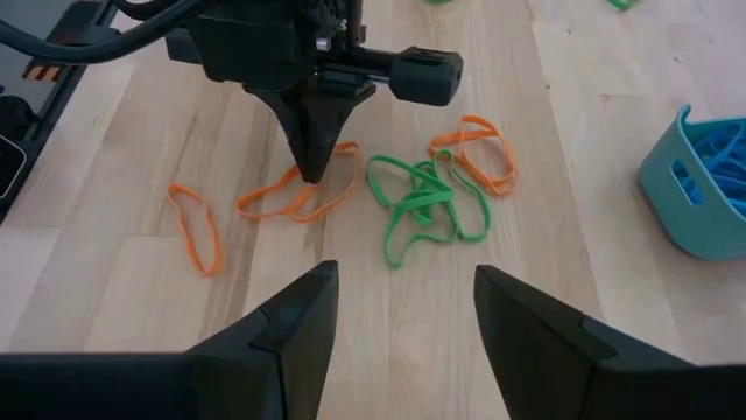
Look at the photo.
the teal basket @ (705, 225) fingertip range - 9.3in
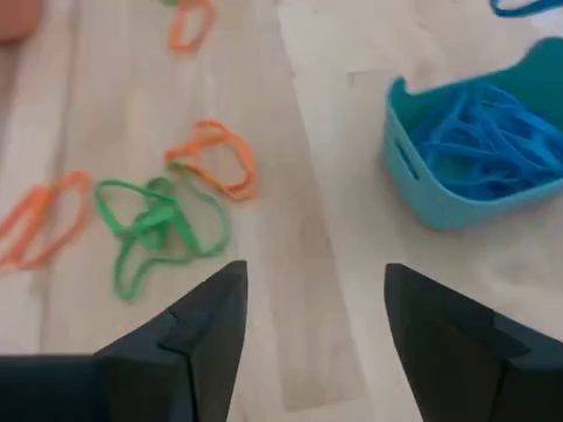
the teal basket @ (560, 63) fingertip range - 10.8in
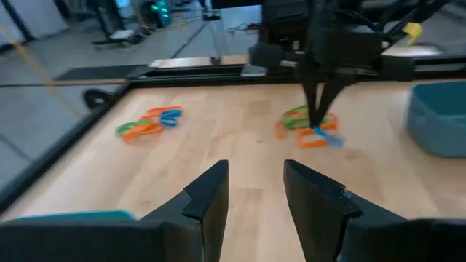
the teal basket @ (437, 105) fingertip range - 14.9in
